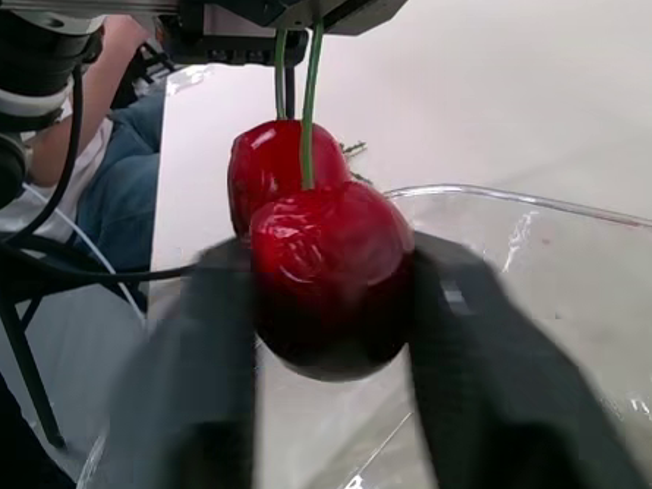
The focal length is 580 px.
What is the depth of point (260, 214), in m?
0.090
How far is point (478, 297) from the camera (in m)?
0.072
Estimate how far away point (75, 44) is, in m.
0.264
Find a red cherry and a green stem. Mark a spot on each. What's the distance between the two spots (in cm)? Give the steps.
Red cherry: pixel (330, 249), depth ≈ 8.1 cm
Green stem: pixel (318, 27), depth ≈ 9.3 cm
Offset in the image plane ≈ 3.5 cm
Depth offset = 9.3 - 8.1 = 1.2 cm
Total distance = √(offset in the image plane² + depth offset²) = √(3.5² + 1.2²) = 3.7 cm
